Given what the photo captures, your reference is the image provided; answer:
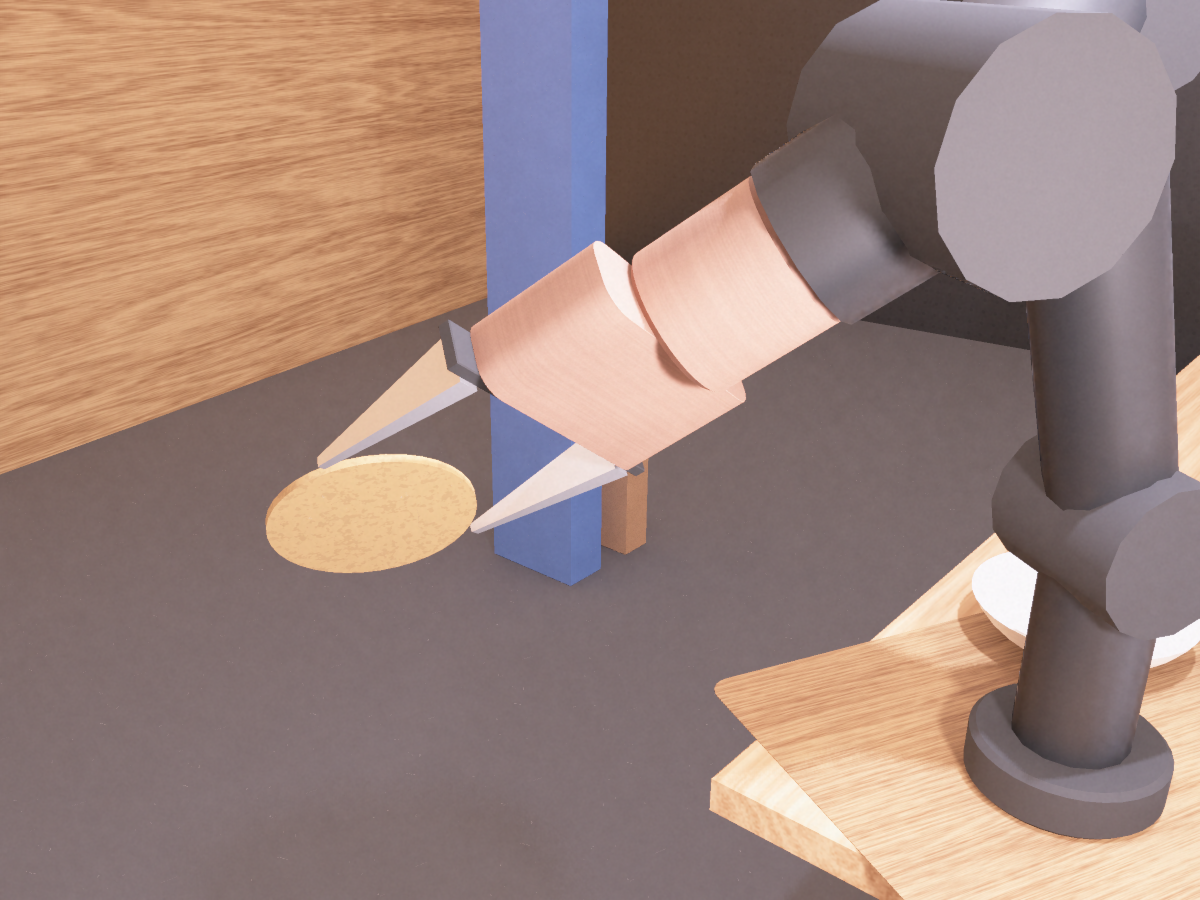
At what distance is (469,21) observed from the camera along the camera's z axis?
4009mm

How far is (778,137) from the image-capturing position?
4.16 m

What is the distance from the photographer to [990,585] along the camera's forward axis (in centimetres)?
94.9

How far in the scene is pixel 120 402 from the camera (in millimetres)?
3168

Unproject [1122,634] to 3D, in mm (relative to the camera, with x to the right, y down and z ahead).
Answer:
(303, 107, 683)

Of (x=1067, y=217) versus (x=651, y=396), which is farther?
(x=651, y=396)

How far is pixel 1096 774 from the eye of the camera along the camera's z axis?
717 millimetres

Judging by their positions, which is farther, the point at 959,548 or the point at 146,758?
the point at 959,548

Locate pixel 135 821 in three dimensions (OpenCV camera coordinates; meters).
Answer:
(-0.698, 0.558, 1.772)

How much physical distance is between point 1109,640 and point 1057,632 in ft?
0.10

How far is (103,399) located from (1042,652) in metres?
2.89

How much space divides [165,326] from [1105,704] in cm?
298.2

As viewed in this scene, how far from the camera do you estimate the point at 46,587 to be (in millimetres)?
2410

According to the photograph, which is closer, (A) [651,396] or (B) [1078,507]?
(A) [651,396]

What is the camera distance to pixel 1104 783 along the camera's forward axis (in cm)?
70.9

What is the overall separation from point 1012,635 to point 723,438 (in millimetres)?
2321

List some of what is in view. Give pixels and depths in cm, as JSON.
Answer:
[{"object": "coaster", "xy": [370, 513], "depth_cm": 54.2}]

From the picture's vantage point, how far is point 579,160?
6.923 feet
